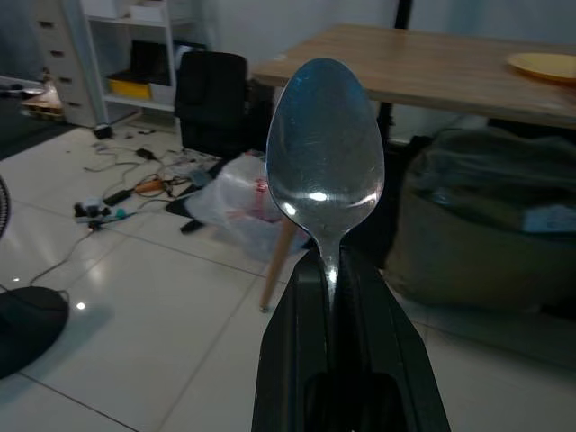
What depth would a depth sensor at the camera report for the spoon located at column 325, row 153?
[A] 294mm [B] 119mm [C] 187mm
B
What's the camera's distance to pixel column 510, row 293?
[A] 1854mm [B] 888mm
B
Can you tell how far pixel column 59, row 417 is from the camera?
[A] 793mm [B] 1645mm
A
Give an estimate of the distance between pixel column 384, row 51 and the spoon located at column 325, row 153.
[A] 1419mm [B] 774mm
B
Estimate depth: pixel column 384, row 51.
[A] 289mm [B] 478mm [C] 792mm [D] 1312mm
C
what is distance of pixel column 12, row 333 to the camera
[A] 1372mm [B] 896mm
B
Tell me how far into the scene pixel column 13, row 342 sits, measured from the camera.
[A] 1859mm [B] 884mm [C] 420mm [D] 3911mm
B
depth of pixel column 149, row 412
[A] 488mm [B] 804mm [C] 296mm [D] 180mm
B
